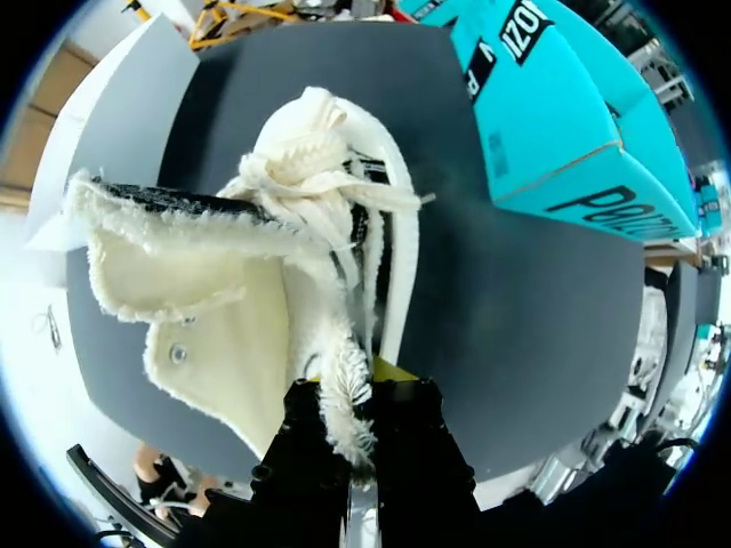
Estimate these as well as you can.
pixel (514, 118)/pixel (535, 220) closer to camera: Pixel (514, 118).
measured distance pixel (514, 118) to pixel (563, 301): 21.0 cm.
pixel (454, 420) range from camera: 21.1 cm.
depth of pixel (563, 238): 21.2 cm.
